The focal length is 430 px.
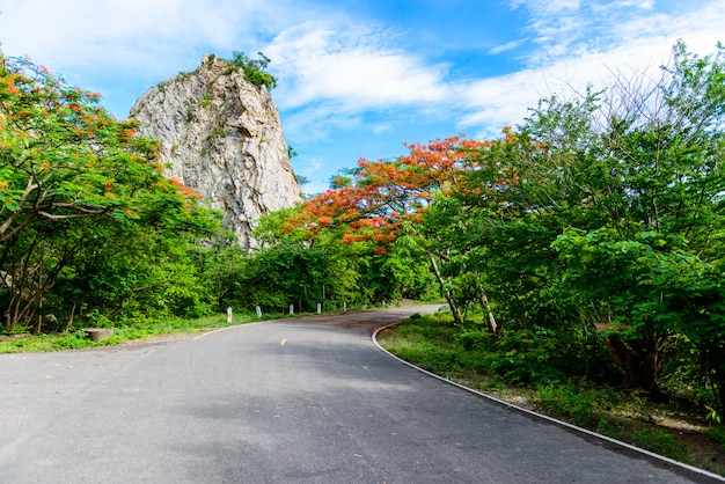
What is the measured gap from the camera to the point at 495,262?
1097cm

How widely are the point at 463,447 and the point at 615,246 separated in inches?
134

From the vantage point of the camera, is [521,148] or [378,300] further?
[378,300]

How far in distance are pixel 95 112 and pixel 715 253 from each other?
1823cm

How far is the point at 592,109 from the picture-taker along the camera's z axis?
379 inches

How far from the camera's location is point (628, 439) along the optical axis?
6109 mm

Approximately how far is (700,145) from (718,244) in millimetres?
1932

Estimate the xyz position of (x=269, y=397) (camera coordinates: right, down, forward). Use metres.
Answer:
(-1.58, 2.63, 7.23)

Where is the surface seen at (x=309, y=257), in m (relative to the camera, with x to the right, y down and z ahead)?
(-3.95, 1.17, 32.06)

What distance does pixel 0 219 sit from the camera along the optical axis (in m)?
15.4

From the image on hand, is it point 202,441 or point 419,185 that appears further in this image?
point 419,185

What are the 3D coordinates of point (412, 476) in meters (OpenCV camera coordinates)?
(0.51, 2.39, 4.37)

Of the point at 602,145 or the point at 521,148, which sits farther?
the point at 521,148

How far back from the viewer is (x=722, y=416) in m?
6.88

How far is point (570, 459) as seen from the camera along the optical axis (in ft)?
16.7

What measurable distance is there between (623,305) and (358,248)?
24.4 meters

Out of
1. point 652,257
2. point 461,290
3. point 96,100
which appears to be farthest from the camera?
point 461,290

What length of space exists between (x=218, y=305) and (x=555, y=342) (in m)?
25.0

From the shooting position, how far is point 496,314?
15625 mm

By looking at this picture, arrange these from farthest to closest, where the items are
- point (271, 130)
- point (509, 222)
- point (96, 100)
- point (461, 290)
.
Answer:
point (271, 130)
point (461, 290)
point (96, 100)
point (509, 222)

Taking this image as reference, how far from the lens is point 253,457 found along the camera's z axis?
468 centimetres

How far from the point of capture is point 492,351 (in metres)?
14.4

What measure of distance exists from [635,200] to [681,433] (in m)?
4.32
